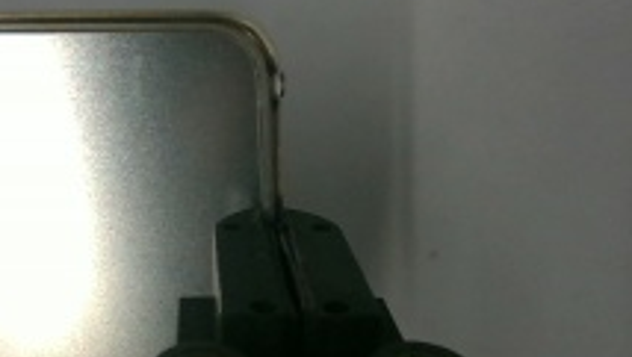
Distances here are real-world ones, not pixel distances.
the spot at pixel 119,78 ↔ the spot at pixel 104,172 distance: 0.6 inches
distance the spot at pixel 28,157 to the spot at pixel 574,269: 4.1 inches
closest between the spot at pixel 574,269 and the spot at pixel 119,78: The spot at pixel 119,78
